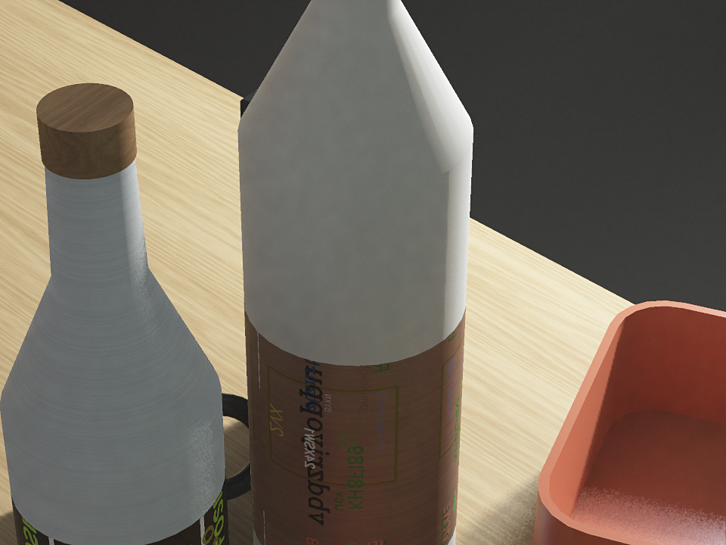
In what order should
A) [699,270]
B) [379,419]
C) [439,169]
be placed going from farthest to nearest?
[699,270] > [379,419] > [439,169]

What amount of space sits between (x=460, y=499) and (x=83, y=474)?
0.30m

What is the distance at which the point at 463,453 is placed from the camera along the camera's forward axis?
3.040 ft

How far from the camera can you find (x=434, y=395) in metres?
0.76

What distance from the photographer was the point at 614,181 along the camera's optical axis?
248.4 cm

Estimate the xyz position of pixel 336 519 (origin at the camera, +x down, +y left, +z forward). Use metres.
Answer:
(0.099, 0.010, 0.777)

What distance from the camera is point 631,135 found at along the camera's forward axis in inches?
101.47

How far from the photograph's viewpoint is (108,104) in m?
0.60

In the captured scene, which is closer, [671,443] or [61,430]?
[61,430]

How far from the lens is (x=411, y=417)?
75.3 centimetres

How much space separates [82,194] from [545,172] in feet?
6.33

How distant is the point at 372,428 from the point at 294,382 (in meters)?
0.04

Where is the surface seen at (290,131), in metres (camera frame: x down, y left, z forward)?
(-0.050, 0.026, 0.691)

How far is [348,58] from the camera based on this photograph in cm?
68.0

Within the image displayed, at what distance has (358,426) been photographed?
0.75 m

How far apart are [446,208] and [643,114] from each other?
6.408 feet

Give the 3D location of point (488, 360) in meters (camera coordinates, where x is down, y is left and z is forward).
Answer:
(0.045, -0.064, 0.986)

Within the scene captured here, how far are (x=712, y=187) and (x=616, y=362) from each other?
1600 millimetres

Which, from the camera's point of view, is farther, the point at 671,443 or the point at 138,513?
the point at 671,443

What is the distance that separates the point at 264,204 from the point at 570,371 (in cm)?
31.5

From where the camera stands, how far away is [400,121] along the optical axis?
27.03 inches

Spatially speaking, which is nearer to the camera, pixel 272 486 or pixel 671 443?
pixel 272 486

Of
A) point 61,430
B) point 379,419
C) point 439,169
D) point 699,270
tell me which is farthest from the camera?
point 699,270
